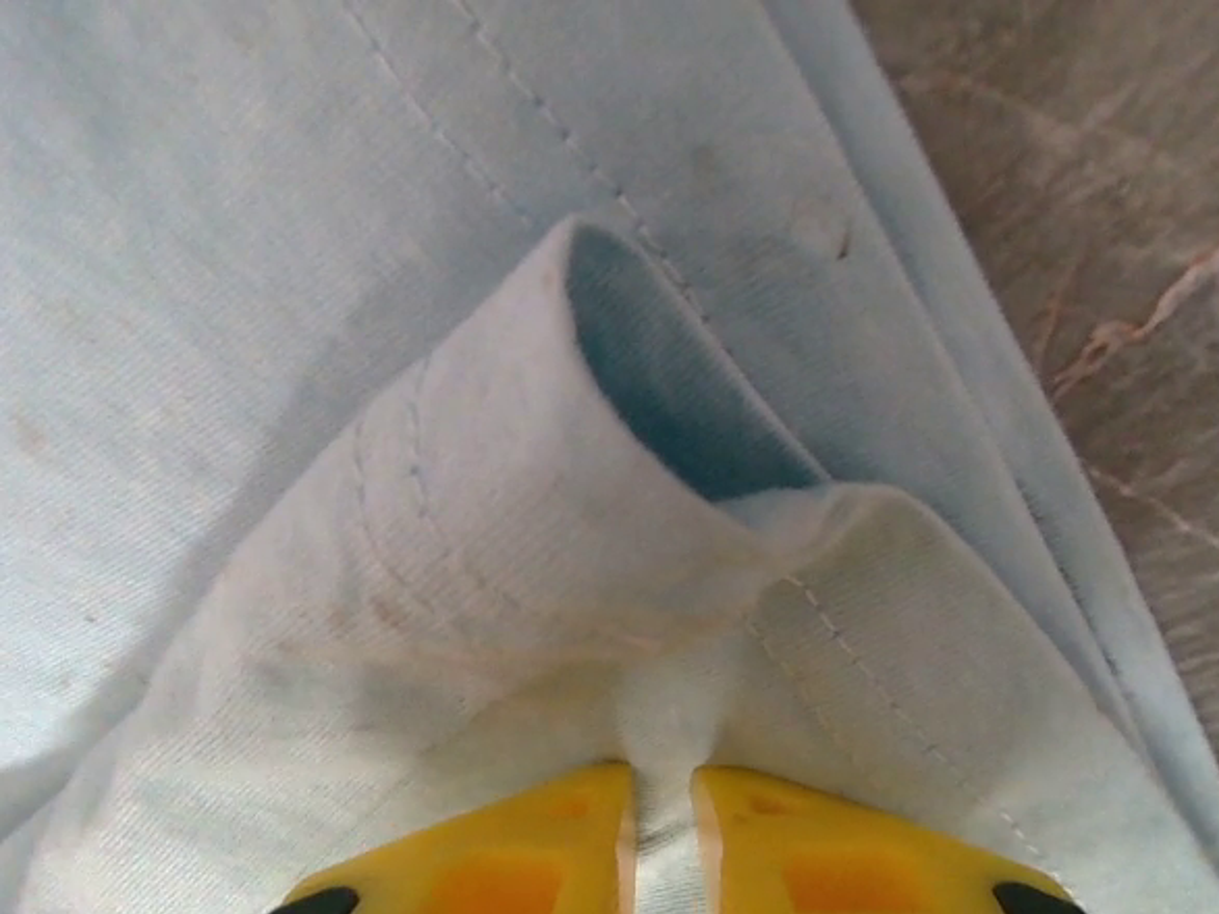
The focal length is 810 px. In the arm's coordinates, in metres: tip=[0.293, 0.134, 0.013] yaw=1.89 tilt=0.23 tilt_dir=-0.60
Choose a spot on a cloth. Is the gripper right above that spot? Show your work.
Cloth: at (264, 198)
Spot straight below the gripper: (676, 797)
Error right in the picture ≈ -0.031 m
Error up in the picture ≈ 0.066 m
Picture right, in the arm's axes = (cos(yaw), sin(yaw)) = (cos(1.89), sin(1.89)) = (-0.314, 0.949)
Picture up, in the arm's axes = (-sin(yaw), cos(yaw)) = (-0.949, -0.314)
Move = error right × picture right + error up × picture up = -0.031 × (-0.314, 0.949) + 0.066 × (-0.949, -0.314) = (-0.053, -0.050) m
Goal = tip + move = (0.293, 0.134) + (-0.053, -0.050) = (0.240, 0.084) m
Distance to move = √((-0.053)² + (-0.050)²) = 0.073 m
Lined up (within 0.02 m)? 0.073 ≥ 0.02, so no
